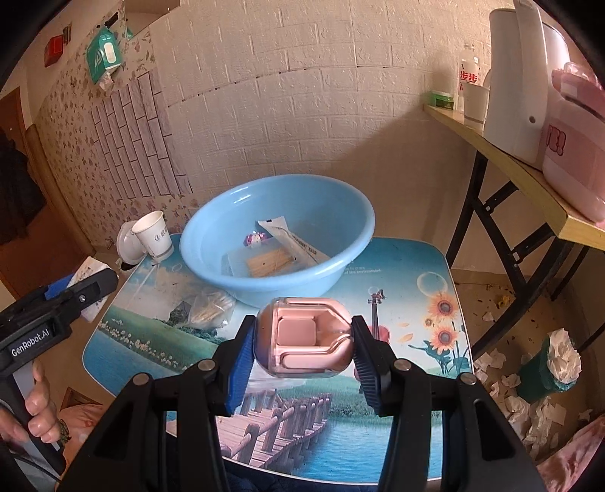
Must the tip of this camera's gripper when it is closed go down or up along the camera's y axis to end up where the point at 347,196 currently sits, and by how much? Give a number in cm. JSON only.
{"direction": "up", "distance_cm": 13.0}

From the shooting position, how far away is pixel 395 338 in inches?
9.87

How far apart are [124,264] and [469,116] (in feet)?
5.124

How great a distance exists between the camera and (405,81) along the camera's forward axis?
465 mm

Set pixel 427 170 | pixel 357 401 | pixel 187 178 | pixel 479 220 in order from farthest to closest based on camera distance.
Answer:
pixel 187 178 > pixel 479 220 > pixel 427 170 > pixel 357 401

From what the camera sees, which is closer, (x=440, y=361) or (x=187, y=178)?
(x=440, y=361)

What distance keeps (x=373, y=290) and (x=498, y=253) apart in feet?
1.228

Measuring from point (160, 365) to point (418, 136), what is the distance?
0.826m

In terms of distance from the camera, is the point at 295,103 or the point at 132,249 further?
the point at 132,249

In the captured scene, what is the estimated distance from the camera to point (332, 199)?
35.9cm

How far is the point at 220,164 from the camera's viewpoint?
2.617ft

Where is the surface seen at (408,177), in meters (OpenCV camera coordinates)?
(0.350, -0.275, 0.680)

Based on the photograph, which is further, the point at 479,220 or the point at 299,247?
the point at 479,220

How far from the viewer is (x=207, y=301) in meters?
0.302

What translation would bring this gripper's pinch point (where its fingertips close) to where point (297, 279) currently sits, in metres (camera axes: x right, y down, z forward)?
(-0.007, -0.019, 0.079)

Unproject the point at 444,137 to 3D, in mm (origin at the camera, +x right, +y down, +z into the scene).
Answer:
(441, -382, 546)

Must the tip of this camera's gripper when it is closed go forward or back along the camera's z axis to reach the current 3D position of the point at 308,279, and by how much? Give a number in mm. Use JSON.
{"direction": "forward", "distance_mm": 80}

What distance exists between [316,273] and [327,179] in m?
0.210

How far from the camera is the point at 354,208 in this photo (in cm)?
31.3

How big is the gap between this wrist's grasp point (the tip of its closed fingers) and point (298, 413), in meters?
0.140

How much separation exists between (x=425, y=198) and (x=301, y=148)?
1.524ft

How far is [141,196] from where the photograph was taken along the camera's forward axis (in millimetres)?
996

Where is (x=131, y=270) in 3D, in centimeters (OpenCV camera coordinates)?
(-94.2, 5.7, 101.1)

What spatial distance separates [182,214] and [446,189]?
115.9 centimetres

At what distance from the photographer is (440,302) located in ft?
0.909

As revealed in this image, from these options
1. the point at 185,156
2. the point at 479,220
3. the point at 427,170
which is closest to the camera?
the point at 427,170

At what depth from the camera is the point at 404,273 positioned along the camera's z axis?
1.067 feet
